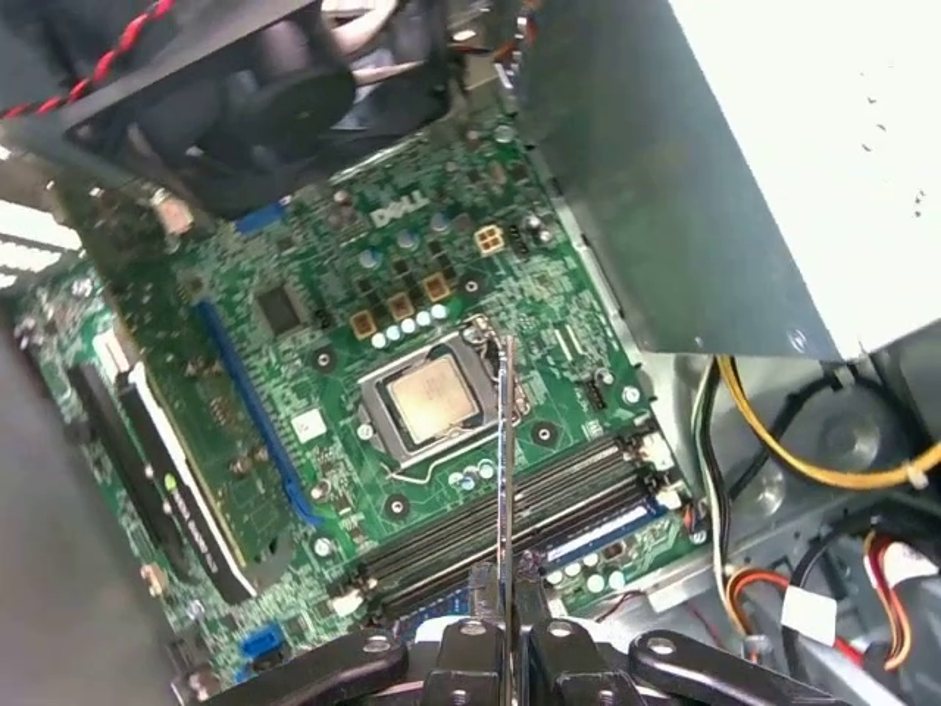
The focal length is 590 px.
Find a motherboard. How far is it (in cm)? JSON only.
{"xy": [272, 381], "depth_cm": 26.7}
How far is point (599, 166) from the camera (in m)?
0.214
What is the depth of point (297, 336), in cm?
26.6
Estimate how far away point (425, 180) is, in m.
0.265
